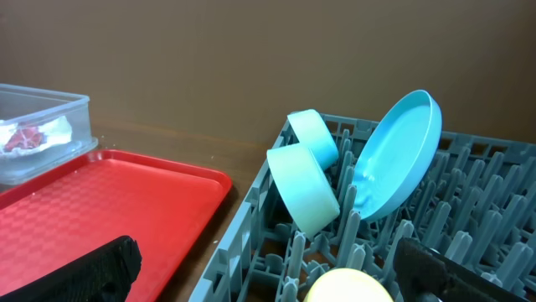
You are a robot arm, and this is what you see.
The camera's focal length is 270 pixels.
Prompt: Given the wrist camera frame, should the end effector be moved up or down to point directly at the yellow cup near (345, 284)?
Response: Down

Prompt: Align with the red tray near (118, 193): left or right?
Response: Left

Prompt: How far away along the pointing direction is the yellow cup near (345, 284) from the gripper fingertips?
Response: 5.3cm

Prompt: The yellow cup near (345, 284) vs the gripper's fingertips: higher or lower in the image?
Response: Lower

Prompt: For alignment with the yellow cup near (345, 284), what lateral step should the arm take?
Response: 5.2cm right

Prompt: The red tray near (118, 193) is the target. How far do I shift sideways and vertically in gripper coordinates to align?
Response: 23.5cm left, 16.9cm down

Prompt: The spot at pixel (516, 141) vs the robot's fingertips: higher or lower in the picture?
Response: Higher

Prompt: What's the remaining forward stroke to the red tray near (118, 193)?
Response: 28.9cm

